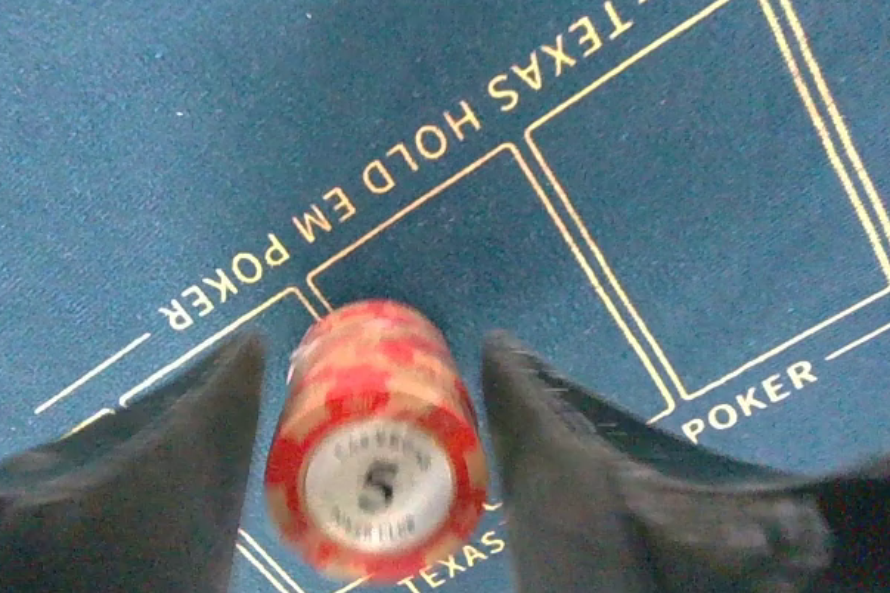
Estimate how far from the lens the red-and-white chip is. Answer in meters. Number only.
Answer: 0.115
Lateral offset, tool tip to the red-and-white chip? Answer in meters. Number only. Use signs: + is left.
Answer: -0.002
